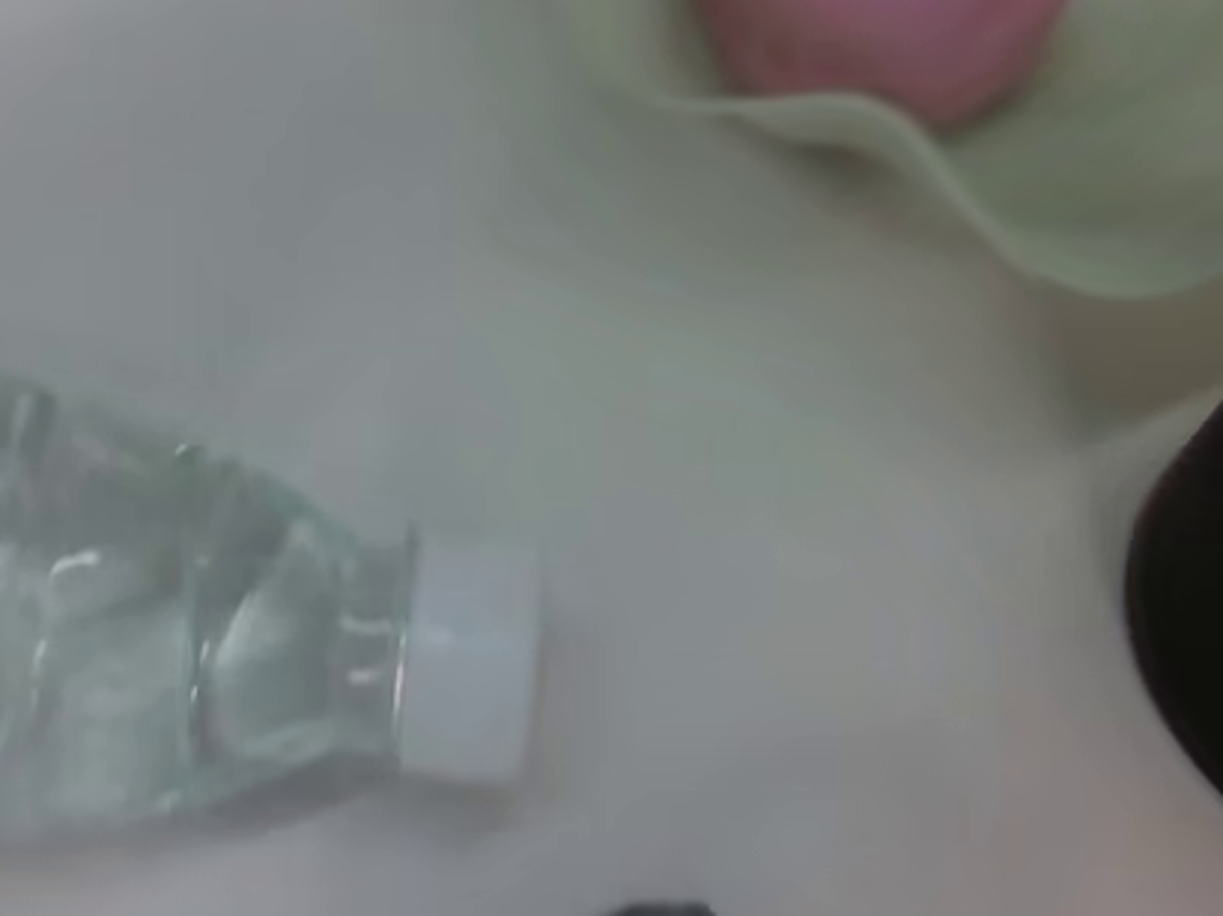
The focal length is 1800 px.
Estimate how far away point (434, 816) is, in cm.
26.1
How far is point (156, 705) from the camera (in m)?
0.233
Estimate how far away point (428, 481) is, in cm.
28.6
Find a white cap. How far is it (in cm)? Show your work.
Position in the image: (472, 634)
Opposite edges: (461, 783), (478, 548)
Size in the image = √((478 - 461)² + (783 - 548)²) = 236 px
Physical size ≈ 3.1 cm
Distance from the camera = focal length × physical size / size in the image = 1800 × 3.1 / 236 = 23.6 cm
